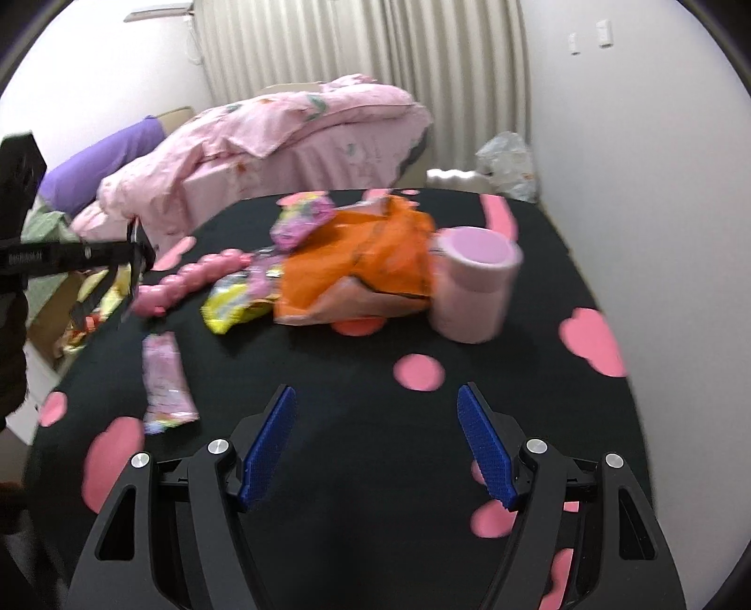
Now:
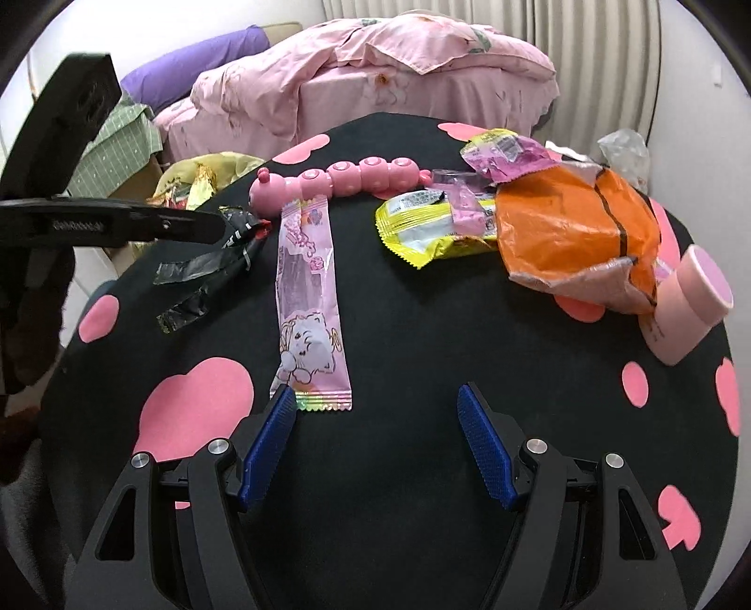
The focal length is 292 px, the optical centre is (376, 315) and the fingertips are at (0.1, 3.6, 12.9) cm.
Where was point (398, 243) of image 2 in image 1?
[214, 320]
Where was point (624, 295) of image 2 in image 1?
[369, 303]
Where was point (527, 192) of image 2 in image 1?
[314, 245]
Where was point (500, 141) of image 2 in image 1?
[301, 208]
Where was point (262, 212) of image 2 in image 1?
[141, 315]
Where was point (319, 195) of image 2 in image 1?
[176, 295]
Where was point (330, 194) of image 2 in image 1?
[184, 292]
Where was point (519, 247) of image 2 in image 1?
[288, 296]
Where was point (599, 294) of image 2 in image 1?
[351, 311]
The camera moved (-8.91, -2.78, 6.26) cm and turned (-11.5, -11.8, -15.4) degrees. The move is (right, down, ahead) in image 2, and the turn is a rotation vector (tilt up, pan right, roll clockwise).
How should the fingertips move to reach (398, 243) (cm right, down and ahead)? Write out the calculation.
In image 1: (214, 320)
Lens distortion: too large to triangulate
Estimated depth ≈ 16.8 cm
Right of the camera = (x - centre x) * depth / focal length = (398 - 376) * 16.8 / 292 = 1.3 cm
Down from the camera = (y - centre y) * depth / focal length = (243 - 315) * 16.8 / 292 = -4.1 cm
From the fingertips = (right, down, depth) - fingertips = (1.3, -4.1, 16.8) - (0.1, 3.6, 12.9) = (1.2, -7.7, 3.9) cm
Between the fingers? no
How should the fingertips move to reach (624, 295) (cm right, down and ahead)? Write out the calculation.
In image 1: (369, 303)
Lens distortion: too large to triangulate
Estimated depth ≈ 11.2 cm
Right of the camera ≈ 13.1 cm
Down from the camera ≈ -1.1 cm
From the fingertips = (right, down, depth) - fingertips = (13.1, -1.1, 11.2) - (0.1, 3.6, 12.9) = (13.0, -4.7, -1.7) cm
Between the fingers? no
